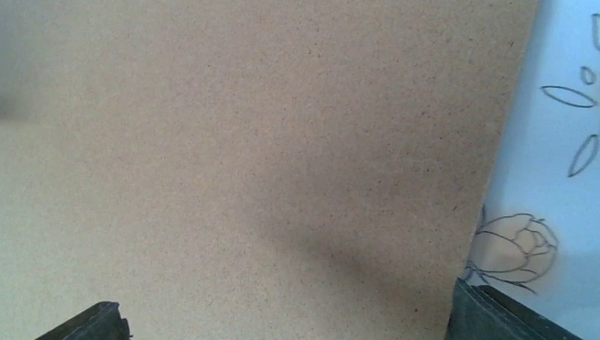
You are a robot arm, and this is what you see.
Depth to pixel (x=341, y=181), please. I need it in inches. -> 4.6 inches
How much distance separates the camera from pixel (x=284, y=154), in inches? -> 5.1 inches
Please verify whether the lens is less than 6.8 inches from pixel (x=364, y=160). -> yes
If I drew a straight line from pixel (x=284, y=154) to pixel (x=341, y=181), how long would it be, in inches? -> 0.9 inches
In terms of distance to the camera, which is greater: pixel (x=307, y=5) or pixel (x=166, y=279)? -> pixel (x=166, y=279)
